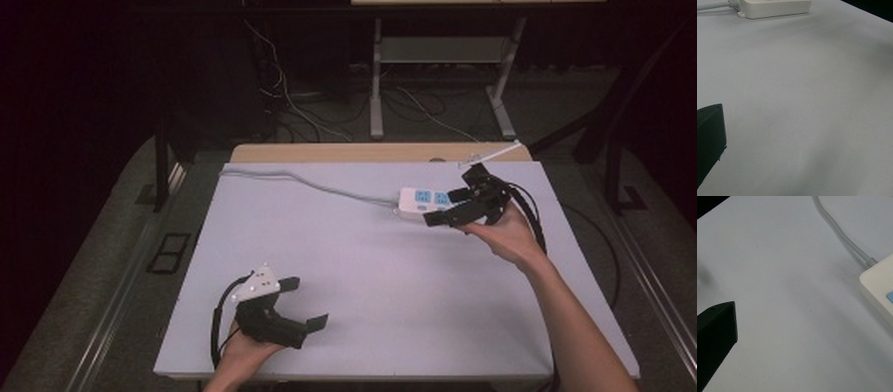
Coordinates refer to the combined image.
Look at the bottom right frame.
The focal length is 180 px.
the camera and the spot at pixel (786, 207) more than 80 centimetres apart?
no

Determine whether the spot at pixel (737, 294) is positioned farther from the camera than the spot at pixel (780, 332).
yes

Guess how far the spot at pixel (793, 207) is from the lens.
37.3 centimetres

Distance of the spot at pixel (862, 288) from the lens?
22.2 centimetres

